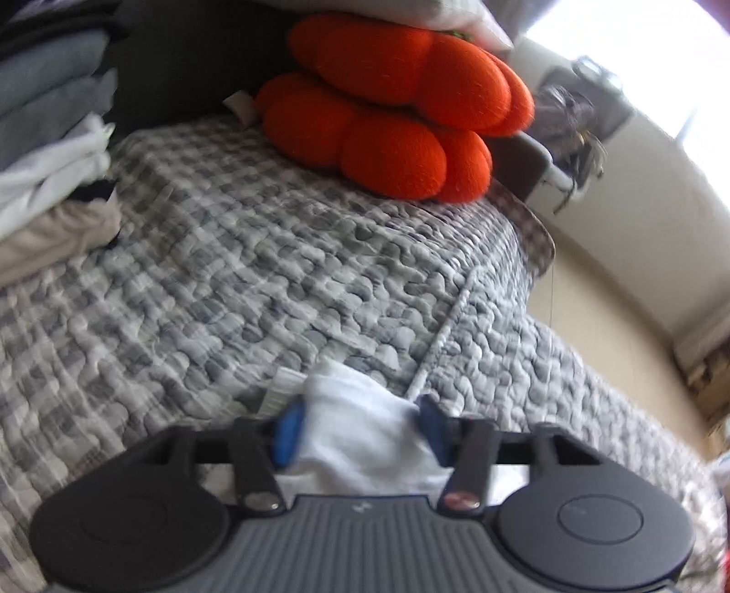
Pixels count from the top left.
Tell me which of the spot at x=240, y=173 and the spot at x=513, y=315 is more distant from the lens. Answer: the spot at x=240, y=173
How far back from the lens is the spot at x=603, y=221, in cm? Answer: 159.5 centimetres
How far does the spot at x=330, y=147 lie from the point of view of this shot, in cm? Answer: 34.7 centimetres
